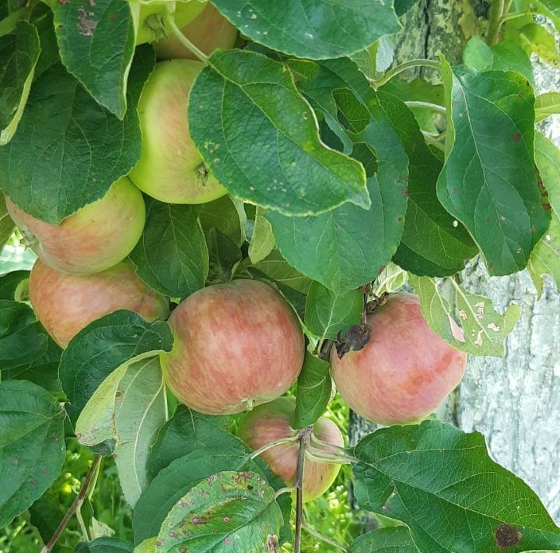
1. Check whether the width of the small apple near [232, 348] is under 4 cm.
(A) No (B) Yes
(A) No
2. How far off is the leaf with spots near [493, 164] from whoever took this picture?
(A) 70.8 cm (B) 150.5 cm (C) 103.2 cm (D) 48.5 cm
(D) 48.5 cm
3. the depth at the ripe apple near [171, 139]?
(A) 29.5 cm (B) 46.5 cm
(B) 46.5 cm
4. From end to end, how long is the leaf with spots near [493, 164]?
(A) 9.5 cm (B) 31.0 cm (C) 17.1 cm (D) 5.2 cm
(A) 9.5 cm
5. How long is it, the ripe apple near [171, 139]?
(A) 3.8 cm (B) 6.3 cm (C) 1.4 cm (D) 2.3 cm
(B) 6.3 cm
